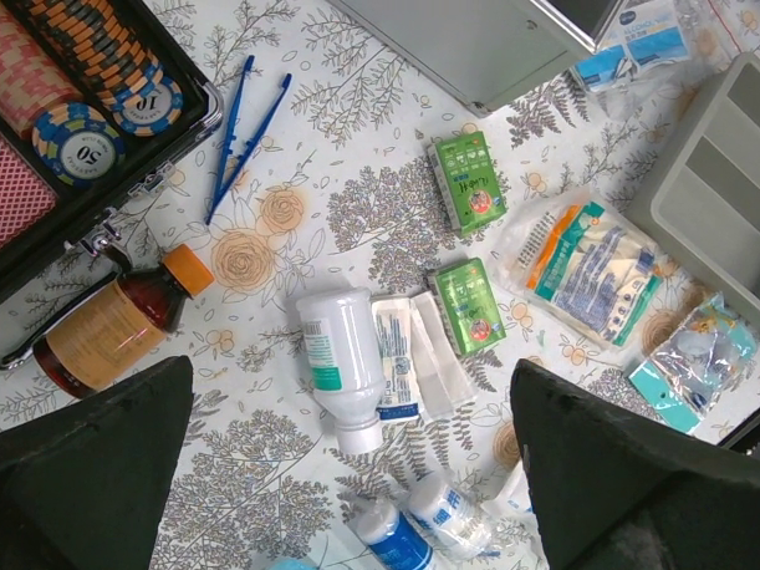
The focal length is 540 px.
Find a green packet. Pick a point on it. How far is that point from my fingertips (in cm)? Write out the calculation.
Where the fingertips would meet: pixel (346, 372), depth ≈ 14.9 cm
Green packet: pixel (459, 285), depth ≈ 35.7 cm
Ahead = object depth - fingertip depth = 35.7 - 14.9 = 20.8 cm
Right of the fingertips ≈ 7.2 cm
Down from the fingertips ≈ -3.1 cm
Distance = sqrt(ahead^2 + right^2 + down^2) = sqrt(20.8^2 + 7.2^2 + (-3.1)^2) = 22.2 cm
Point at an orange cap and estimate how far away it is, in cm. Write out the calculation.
Pixel: (182, 261)
Edges: (171, 250), (204, 287)
Apparent size = sqrt((204 - 171)^2 + (287 - 250)^2) = 50 px
Physical size ≈ 2.7 cm
Distance = focal length * physical size / apparent size = 540 * 2.7 / 50 = 29.2 cm
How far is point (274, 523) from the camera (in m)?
0.36
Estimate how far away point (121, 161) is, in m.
0.30
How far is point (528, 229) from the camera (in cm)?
38.1
